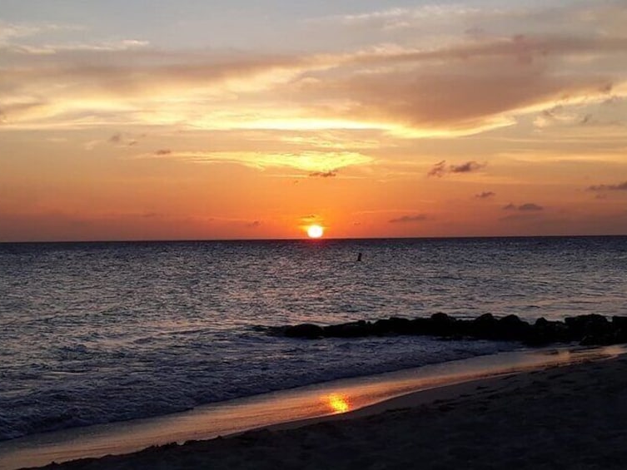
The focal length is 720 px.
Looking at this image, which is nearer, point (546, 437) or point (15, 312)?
point (546, 437)

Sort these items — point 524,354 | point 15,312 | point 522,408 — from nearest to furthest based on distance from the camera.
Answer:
point 522,408 → point 524,354 → point 15,312

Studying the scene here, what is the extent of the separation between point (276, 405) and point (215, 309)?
2531 centimetres

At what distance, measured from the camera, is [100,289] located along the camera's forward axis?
5692cm

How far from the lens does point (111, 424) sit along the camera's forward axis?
48.1 feet

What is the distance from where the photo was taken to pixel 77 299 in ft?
158

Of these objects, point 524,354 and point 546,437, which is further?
point 524,354

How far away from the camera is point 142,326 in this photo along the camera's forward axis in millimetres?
32551

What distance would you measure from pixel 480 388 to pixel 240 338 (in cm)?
1414

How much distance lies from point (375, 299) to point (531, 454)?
38.4m

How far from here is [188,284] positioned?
209 feet

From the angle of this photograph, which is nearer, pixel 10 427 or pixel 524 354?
pixel 10 427

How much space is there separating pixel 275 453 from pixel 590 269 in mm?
70997

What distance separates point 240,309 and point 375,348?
16.8m

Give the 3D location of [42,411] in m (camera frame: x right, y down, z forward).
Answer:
(-5.80, 3.78, 15.19)

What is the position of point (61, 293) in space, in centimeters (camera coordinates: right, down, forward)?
(-1870, 433, 5270)

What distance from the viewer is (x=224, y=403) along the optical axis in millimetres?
16527

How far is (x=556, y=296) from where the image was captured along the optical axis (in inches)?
1826

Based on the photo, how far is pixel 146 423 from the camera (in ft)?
48.0

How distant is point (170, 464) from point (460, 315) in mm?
29034

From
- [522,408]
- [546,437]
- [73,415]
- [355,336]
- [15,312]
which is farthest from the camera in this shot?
[15,312]

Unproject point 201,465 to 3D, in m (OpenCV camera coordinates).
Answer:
(-1.55, 3.18, 9.84)

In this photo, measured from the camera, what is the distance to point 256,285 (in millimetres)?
61795
